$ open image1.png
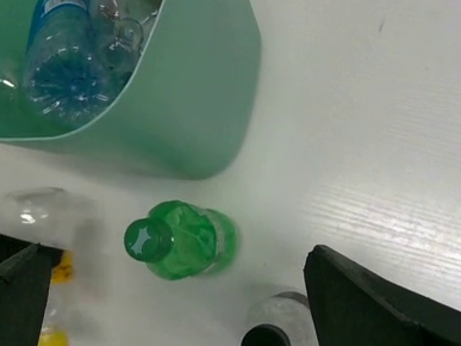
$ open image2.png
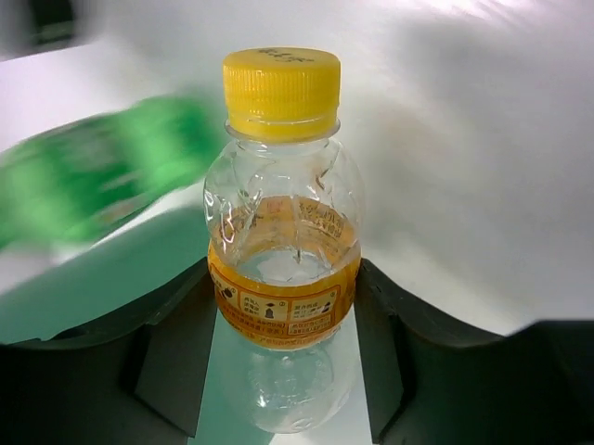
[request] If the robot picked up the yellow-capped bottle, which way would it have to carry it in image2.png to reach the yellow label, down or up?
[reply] down
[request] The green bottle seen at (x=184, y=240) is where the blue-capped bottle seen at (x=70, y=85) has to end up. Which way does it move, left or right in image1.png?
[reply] right
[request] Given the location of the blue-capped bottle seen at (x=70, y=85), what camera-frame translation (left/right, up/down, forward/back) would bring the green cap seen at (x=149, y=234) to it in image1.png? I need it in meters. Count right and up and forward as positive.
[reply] -0.044, +0.092, -0.039
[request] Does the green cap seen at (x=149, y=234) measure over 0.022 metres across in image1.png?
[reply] Yes
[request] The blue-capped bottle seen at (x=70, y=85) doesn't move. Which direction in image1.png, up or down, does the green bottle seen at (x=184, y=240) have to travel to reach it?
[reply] up
